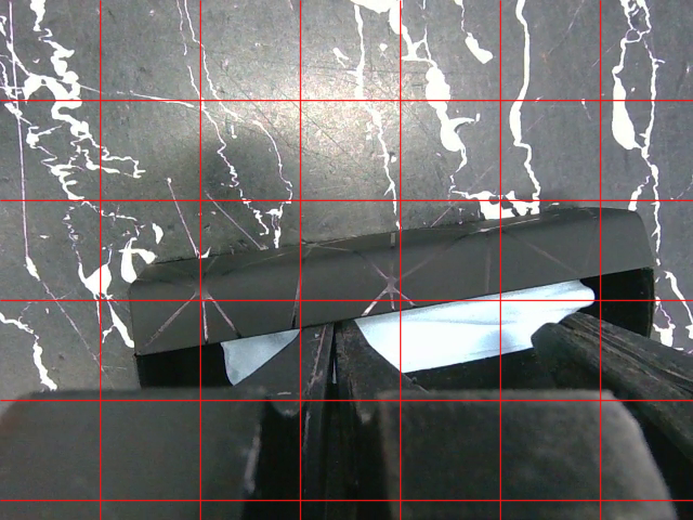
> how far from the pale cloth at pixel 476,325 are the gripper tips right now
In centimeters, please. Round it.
I'd put it at 5 cm.
